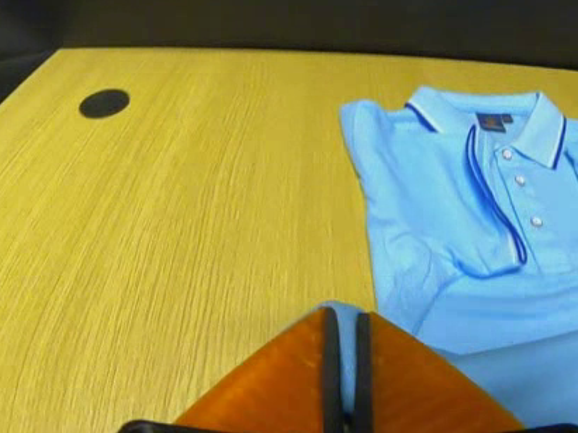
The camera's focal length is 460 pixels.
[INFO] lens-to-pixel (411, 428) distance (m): 0.087
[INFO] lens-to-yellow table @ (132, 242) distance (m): 0.289
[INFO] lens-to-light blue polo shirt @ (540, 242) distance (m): 0.279
